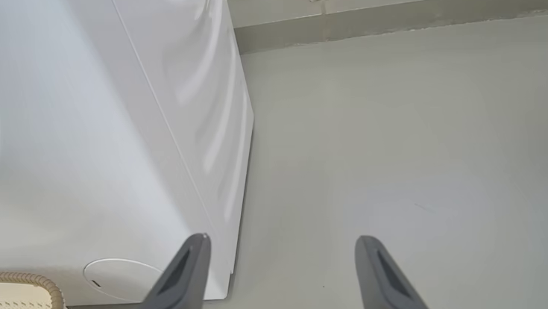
What's the depth of the spot at (173, 32) in this frame, in cm? Tell me briefly.
=> The depth is 36 cm.
Between the spot at (466, 40) and the spot at (176, 163), what's the distance, in cm? Tell me briefly.
=> It's about 77 cm.
Estimate how far from the lens the spot at (466, 40) is. Answer in cm. Tell me briefly.
=> About 84 cm.
